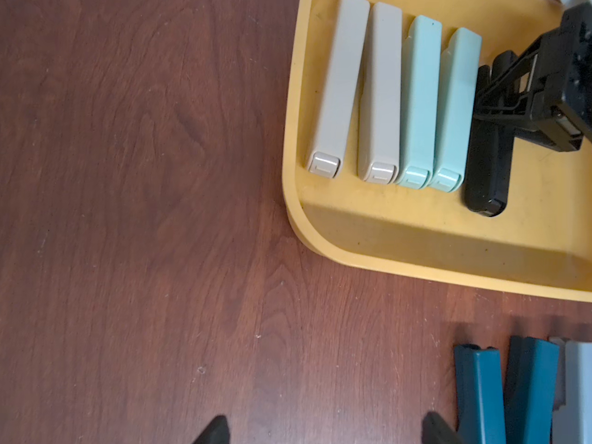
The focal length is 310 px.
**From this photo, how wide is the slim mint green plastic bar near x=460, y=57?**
31 millimeters.

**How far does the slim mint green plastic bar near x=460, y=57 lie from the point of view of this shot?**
283 millimeters.

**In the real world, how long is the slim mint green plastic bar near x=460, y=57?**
146 millimeters.

